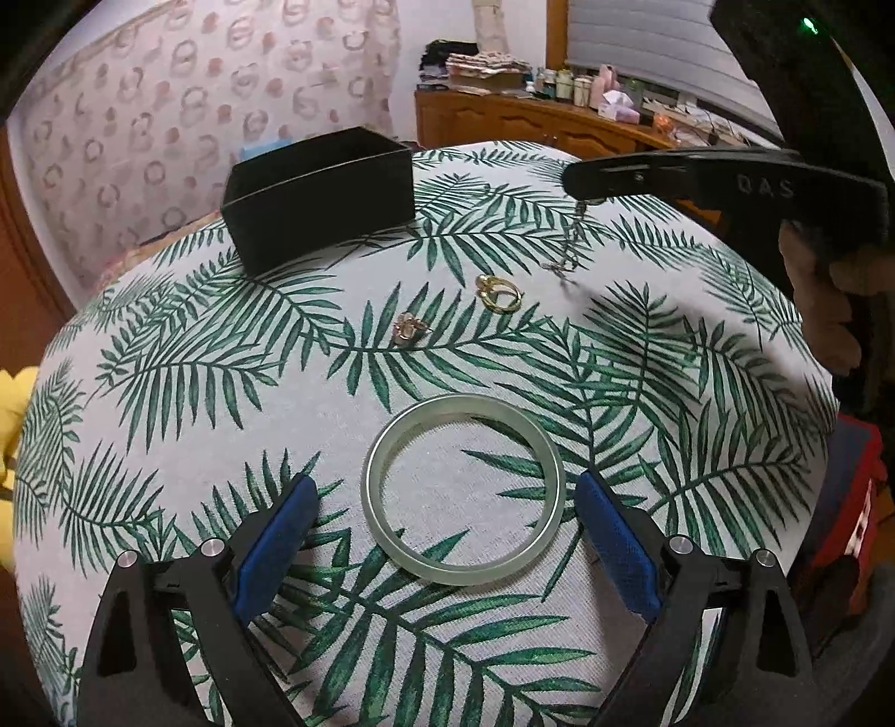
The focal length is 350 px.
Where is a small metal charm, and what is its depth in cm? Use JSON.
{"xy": [489, 286], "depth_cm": 18.0}
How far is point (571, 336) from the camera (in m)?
0.162
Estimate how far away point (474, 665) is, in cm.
8.1
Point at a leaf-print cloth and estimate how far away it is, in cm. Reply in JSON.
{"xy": [197, 385], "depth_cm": 14.7}
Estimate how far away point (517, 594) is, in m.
0.096
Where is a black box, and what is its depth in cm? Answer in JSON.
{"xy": [302, 198], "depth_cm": 17.8}
